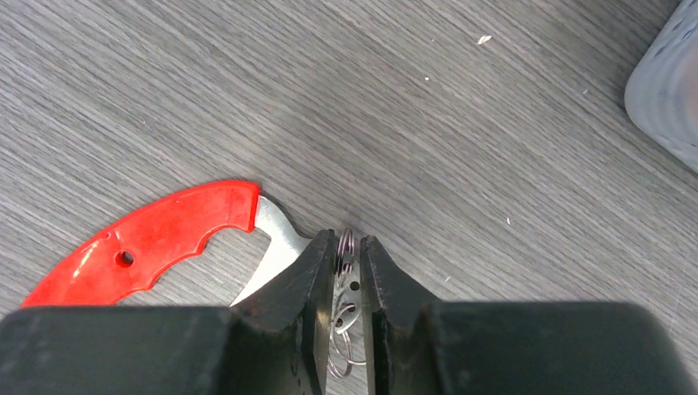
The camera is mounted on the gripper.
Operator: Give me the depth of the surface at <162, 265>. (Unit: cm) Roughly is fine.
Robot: 16
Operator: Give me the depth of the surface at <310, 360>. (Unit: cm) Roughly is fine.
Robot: 8
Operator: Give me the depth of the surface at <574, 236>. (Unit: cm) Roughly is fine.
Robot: 17
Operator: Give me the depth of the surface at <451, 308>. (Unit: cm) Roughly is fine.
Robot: 4
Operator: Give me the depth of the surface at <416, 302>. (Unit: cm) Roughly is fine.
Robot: 8
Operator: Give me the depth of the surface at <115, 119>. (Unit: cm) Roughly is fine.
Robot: 15
